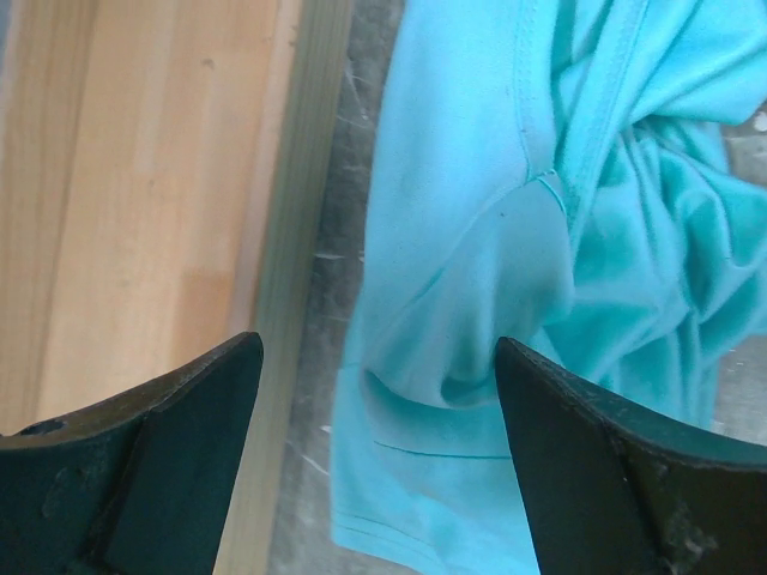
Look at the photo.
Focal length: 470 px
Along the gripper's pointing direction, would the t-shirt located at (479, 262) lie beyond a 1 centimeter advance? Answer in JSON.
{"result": true}
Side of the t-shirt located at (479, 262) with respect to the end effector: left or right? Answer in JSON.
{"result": "right"}
